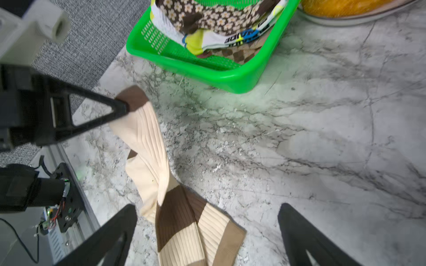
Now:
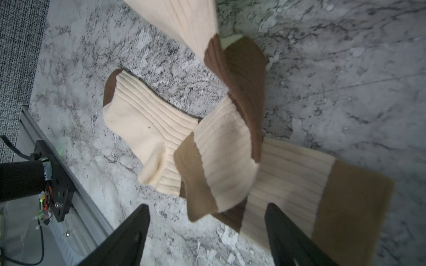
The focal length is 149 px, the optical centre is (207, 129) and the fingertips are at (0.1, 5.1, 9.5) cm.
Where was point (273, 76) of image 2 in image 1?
[216, 174]
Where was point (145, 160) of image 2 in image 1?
[145, 200]
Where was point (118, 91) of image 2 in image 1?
[140, 154]
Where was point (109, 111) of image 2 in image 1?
[130, 163]
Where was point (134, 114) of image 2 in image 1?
[146, 170]
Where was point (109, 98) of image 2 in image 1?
[132, 155]
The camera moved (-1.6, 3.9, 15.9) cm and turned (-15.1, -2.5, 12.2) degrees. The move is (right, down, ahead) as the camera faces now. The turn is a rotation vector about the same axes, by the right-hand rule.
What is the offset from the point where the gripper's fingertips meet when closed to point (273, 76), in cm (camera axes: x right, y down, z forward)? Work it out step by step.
Match in image 1: (216, 174)
Lens distortion: small, but non-square pixels can throw off triangulation
Depth by eye ~ 12.2 cm
Right of the camera ~ 5.4 cm
Down from the camera ~ -4.0 cm
From the fingertips = (right, down, depth) - fingertips = (5.4, -4.0, 12.2) - (0.1, 5.1, 9.5) = (5.3, -9.1, 2.7) cm
Between the fingers? no
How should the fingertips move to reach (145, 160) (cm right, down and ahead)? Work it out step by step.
Match in image 1: (145, 200)
Lens distortion: small, but non-square pixels can throw off triangulation
Depth by eye ~ 18.4 cm
Right of the camera ~ -7.6 cm
Down from the camera ~ 3.6 cm
From the fingertips = (right, down, depth) - fingertips = (-7.6, 3.6, 18.4) - (0.1, 5.1, 9.5) = (-7.7, -1.5, 8.9) cm
Between the fingers? no
